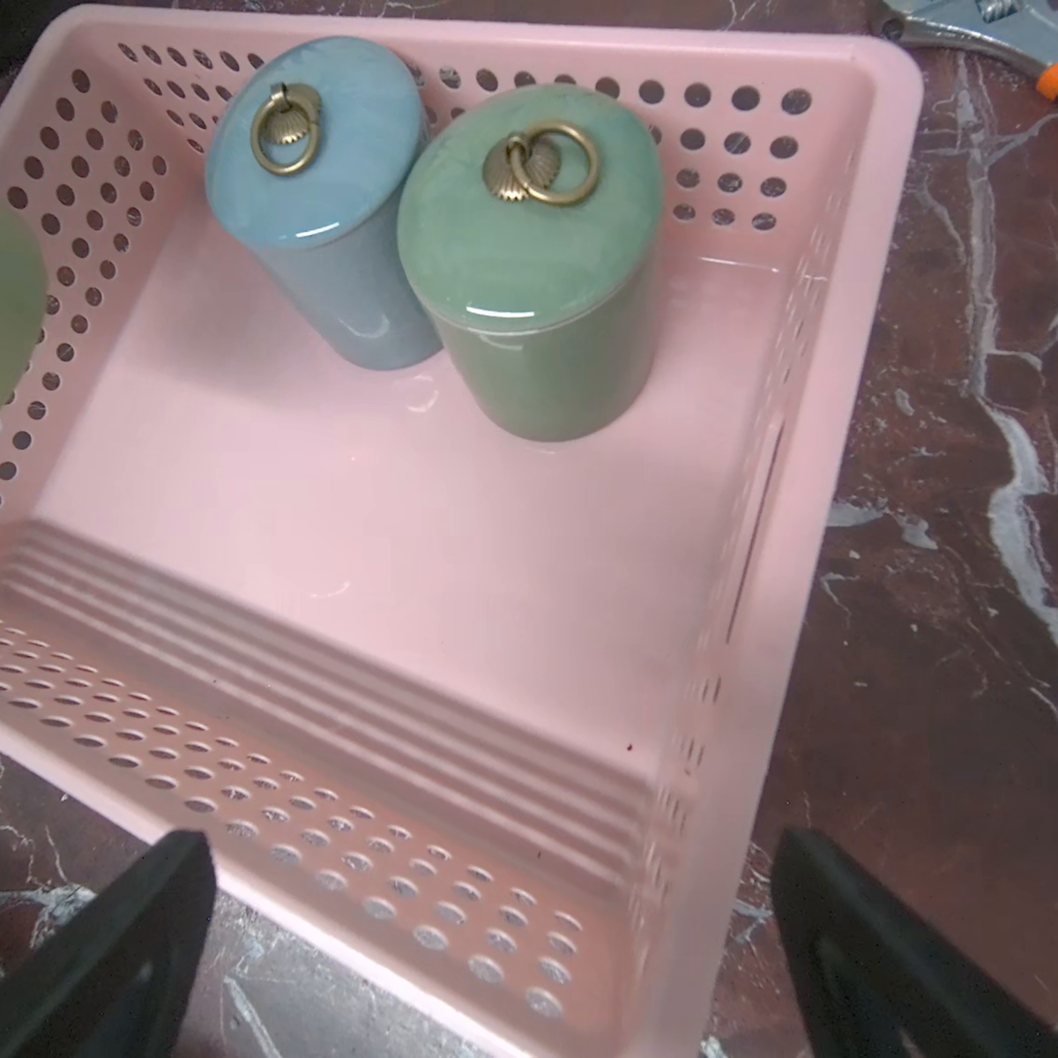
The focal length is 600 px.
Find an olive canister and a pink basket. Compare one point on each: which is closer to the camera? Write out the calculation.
Olive canister: pixel (530, 218), depth ≈ 16.3 cm
Pink basket: pixel (412, 648), depth ≈ 23.5 cm
Depths: 16.3 < 23.5
Answer: olive canister
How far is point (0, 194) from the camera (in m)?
0.252
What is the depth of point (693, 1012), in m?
0.118
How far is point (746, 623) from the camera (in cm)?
13.5
